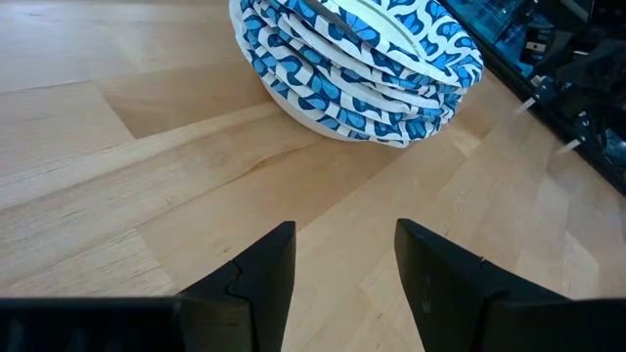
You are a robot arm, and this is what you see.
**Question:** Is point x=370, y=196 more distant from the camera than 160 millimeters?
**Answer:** Yep

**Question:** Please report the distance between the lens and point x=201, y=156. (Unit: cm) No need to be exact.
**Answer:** Roughly 18 centimeters

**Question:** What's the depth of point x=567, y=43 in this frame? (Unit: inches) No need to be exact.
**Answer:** Roughly 17 inches

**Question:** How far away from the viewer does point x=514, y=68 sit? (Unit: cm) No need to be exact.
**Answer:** Roughly 63 centimeters

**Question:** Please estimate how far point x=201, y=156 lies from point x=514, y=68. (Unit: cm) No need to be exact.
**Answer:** Roughly 67 centimeters

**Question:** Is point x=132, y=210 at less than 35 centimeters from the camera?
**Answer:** Yep

